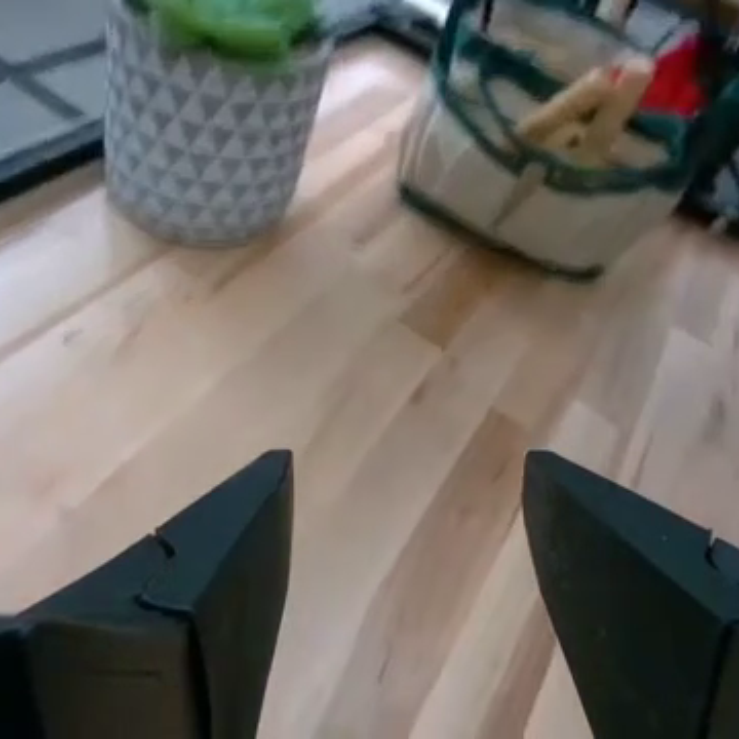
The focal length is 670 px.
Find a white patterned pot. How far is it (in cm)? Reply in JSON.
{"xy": [208, 113], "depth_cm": 36.9}
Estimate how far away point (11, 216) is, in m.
0.408
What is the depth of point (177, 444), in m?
0.337
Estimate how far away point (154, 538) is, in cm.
7.4
